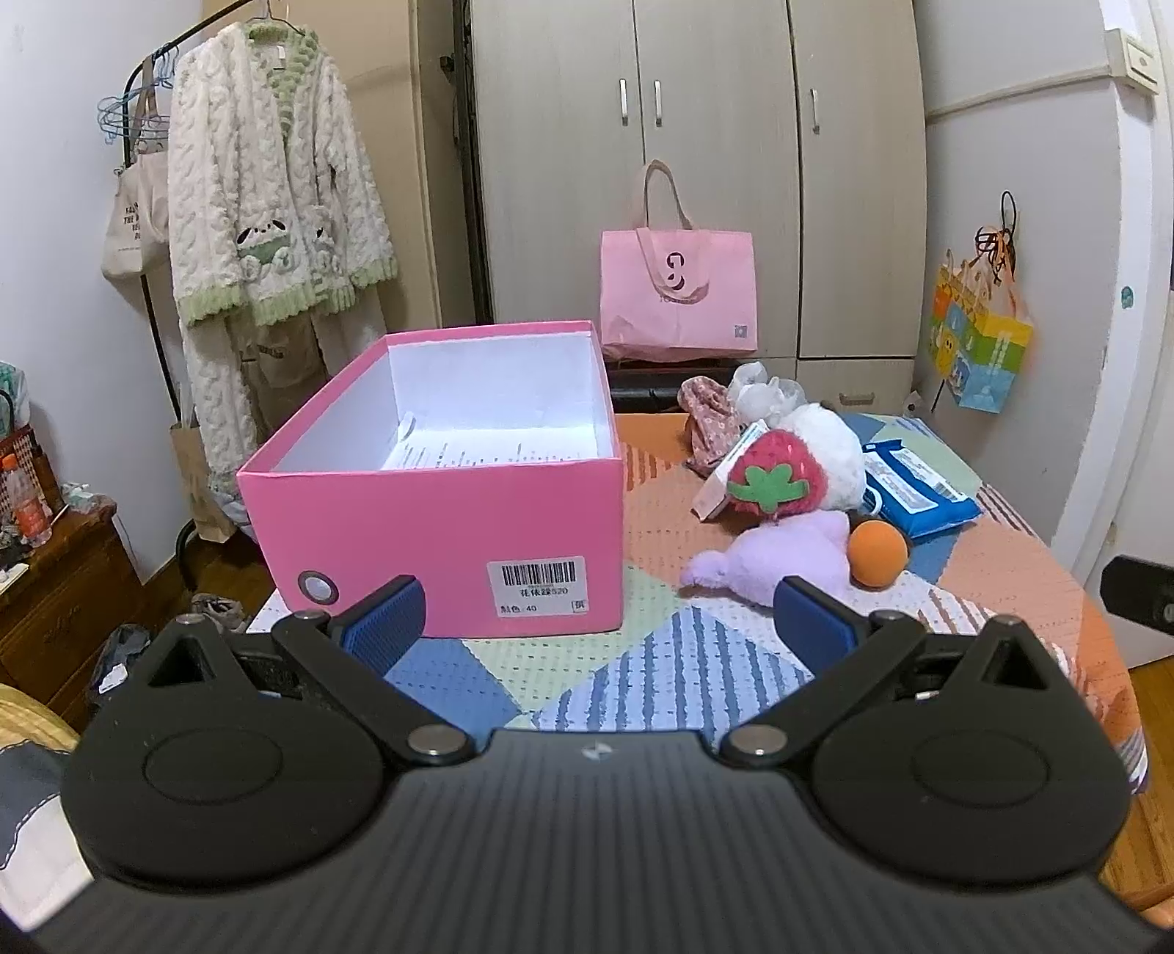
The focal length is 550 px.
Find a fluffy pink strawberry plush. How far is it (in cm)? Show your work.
Pixel: (776, 478)
Opposite edges: (737, 509), (813, 455)
Size in pixels = √((813 - 737)² + (509 - 455)²) = 93 px
Real size ≈ 6.1 cm
Distance from the camera = focal length × real size / size in pixels = 550 × 6.1 / 93 = 36.1 cm
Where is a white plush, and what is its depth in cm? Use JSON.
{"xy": [821, 428], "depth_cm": 36.4}
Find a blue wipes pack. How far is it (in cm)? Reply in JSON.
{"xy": [907, 492], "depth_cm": 37.0}
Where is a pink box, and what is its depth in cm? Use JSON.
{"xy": [470, 472], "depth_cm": 24.4}
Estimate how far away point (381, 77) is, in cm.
101.3
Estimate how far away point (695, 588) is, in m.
0.328
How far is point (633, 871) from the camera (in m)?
0.040
